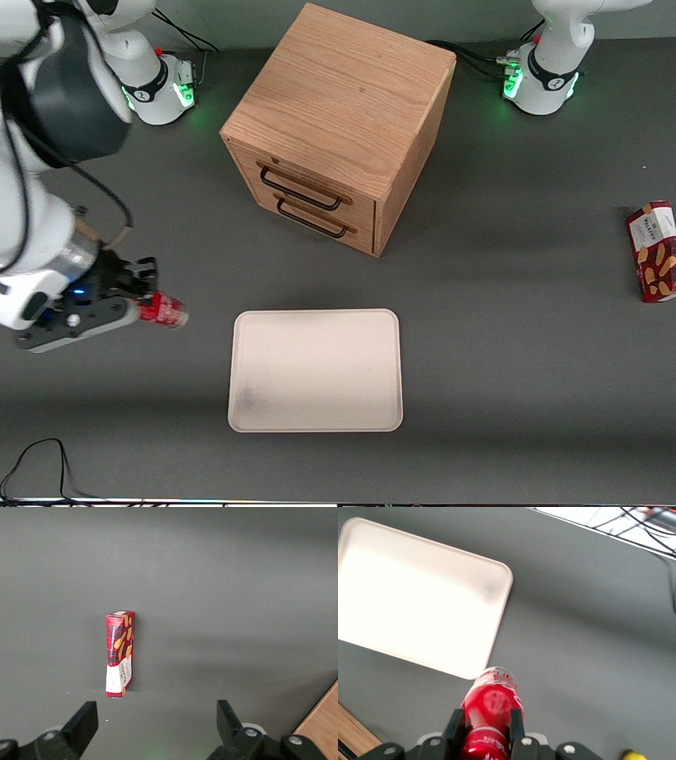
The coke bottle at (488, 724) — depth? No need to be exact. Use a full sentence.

From the lens, the coke bottle at (488, 724) is about 5 inches away.

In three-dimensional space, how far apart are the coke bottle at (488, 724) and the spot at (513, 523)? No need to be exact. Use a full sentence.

The vector from the coke bottle at (488, 724) to the spot at (513, 523) has a length of 20 inches.

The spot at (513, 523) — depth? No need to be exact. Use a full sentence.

Along the camera's viewing axis, the spot at (513, 523) is 21 inches out.

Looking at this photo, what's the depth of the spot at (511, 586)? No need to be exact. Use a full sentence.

Along the camera's viewing axis, the spot at (511, 586) is 22 inches out.

